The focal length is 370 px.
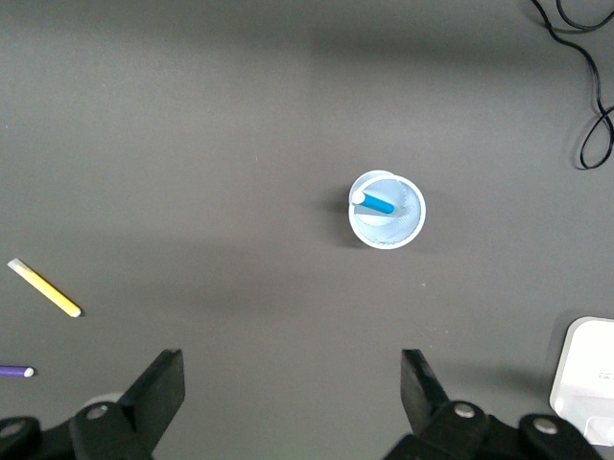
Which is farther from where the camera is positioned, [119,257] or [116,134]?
[119,257]

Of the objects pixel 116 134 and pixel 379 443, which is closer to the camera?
pixel 116 134

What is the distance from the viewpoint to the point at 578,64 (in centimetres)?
48.1

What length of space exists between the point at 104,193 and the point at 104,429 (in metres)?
0.54

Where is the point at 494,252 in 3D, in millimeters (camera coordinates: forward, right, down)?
(537, 269, 31)

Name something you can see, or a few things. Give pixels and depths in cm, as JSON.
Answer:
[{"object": "white block", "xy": [585, 375], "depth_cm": 55.1}, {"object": "blue marker", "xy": [377, 203], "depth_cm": 45.6}]

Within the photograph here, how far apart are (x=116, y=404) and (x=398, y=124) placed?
481 millimetres

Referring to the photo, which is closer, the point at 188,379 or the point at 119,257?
the point at 119,257

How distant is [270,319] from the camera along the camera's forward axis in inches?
22.84

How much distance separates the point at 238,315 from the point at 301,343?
0.357ft

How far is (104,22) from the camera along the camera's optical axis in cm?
50.7

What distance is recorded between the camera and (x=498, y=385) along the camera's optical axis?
57.9 centimetres

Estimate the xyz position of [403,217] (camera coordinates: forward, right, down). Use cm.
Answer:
(50.0, 12.6, -1.9)

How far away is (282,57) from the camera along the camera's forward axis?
502 mm

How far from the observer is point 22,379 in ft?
2.07

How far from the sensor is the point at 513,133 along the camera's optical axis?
50.3cm

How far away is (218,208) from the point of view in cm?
54.9

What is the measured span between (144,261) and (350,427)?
1.408 ft
